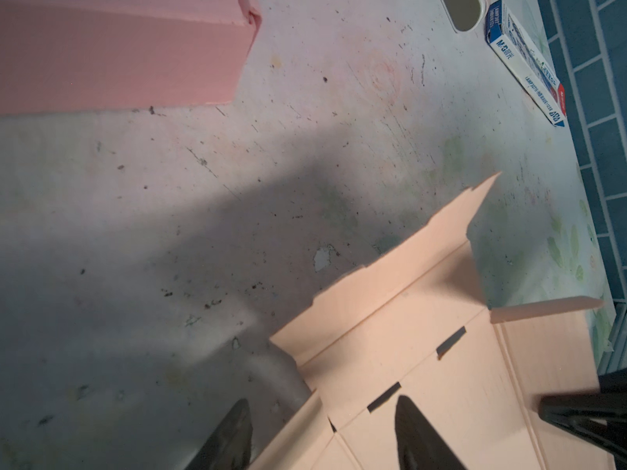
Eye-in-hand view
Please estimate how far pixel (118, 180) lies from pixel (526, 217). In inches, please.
15.0

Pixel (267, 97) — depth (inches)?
5.9

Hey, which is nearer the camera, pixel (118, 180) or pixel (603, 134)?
pixel (118, 180)

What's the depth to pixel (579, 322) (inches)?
4.8

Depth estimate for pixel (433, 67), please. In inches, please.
9.6

